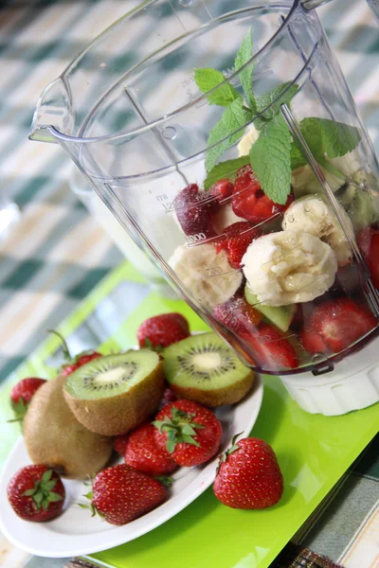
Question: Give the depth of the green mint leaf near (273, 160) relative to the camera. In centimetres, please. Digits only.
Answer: 52.1

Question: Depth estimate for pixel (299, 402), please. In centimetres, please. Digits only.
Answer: 62.7

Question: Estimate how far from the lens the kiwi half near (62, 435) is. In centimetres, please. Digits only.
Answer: 63.7

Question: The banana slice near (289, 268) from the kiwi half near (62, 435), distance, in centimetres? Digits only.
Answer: 17.5

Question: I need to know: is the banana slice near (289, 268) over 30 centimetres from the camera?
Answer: Yes

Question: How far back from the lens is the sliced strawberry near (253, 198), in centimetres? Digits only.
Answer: 53.3

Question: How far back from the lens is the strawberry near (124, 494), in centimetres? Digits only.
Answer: 59.6

